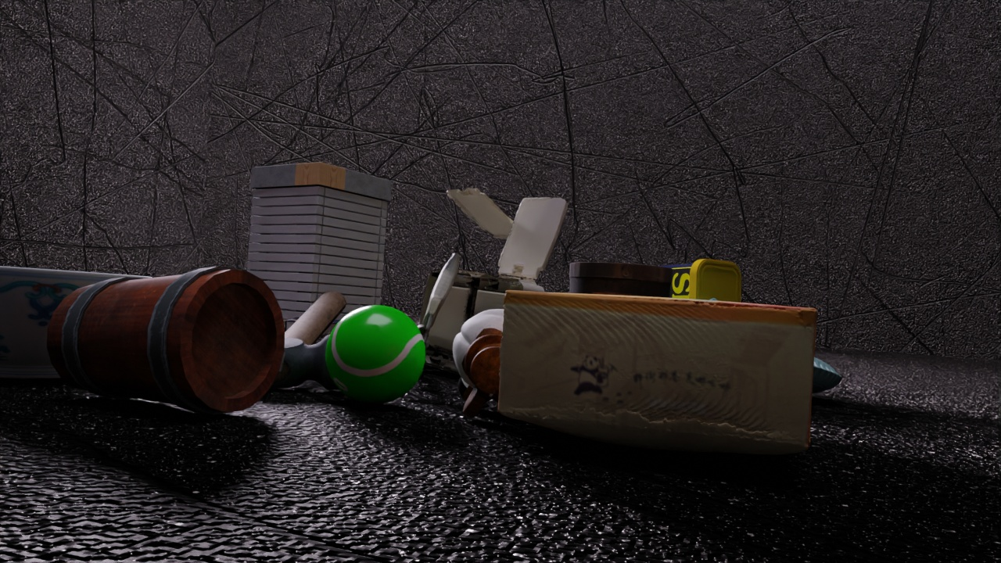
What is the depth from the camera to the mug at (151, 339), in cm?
43.4
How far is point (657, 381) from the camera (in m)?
0.379
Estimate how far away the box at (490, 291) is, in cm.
68.5
